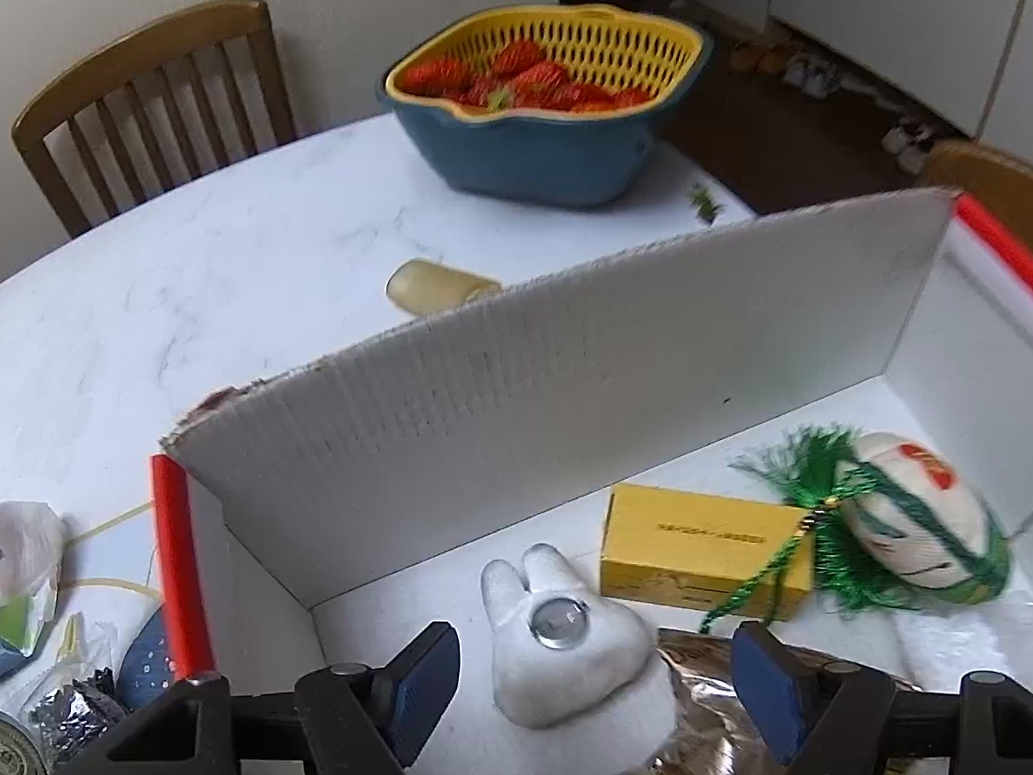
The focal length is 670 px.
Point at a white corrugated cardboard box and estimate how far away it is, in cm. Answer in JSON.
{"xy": [569, 392], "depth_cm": 21.2}
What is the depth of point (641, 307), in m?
0.20
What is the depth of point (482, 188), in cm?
36.1
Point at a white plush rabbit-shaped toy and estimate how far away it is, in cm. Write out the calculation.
Pixel: (566, 640)
Opposite edges: (482, 593), (608, 695)
Apparent span = sqrt((608 - 482)^2 + (695 - 593)^2) = 162 px
Actual span: about 5.4 cm
Depth = focal length * actual span / apparent span = 670 * 5.4 / 162 = 22.3 cm
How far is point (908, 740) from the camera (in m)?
0.09
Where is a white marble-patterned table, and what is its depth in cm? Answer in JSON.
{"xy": [161, 312], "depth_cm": 33.4}
